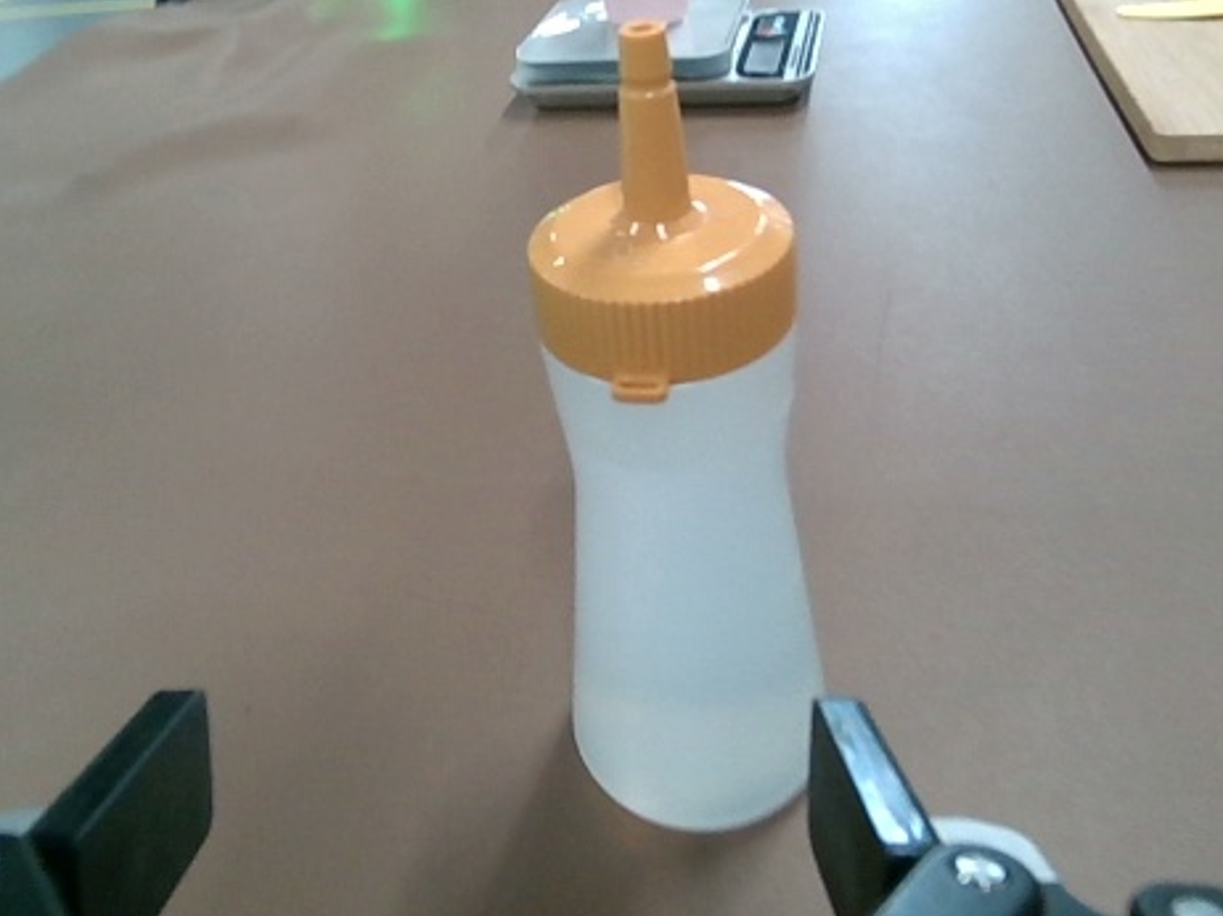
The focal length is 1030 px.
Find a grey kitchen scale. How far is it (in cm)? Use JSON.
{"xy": [734, 51], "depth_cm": 67.6}
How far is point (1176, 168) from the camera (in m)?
0.529
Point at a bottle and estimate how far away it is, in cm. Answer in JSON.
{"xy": [665, 274], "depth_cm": 18.6}
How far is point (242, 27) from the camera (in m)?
0.968
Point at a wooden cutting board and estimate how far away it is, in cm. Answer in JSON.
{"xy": [1200, 88], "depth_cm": 56.9}
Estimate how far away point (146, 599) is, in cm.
35.5
